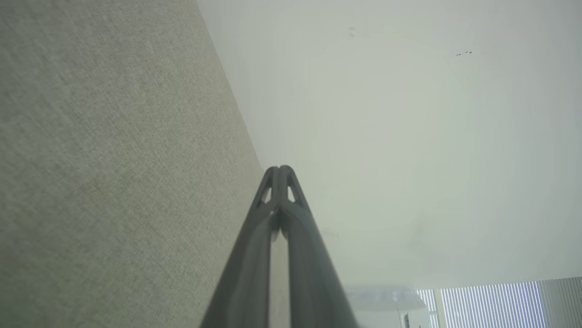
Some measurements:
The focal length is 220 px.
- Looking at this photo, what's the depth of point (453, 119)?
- Depth: 24.3 inches.
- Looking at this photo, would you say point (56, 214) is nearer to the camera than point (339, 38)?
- Yes
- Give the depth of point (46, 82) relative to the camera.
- I'd say 4.7 inches.
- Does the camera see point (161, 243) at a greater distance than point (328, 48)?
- No
